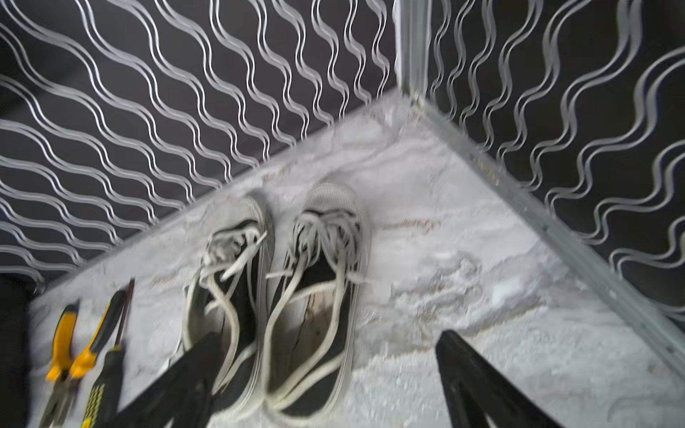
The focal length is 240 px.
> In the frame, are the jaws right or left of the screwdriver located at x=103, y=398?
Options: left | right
right
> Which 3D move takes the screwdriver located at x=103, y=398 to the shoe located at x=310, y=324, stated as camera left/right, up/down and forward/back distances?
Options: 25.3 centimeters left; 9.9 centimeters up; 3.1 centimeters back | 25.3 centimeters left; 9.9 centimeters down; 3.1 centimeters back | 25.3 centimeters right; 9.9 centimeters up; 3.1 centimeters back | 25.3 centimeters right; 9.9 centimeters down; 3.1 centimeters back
25.3 centimeters right; 9.9 centimeters up; 3.1 centimeters back
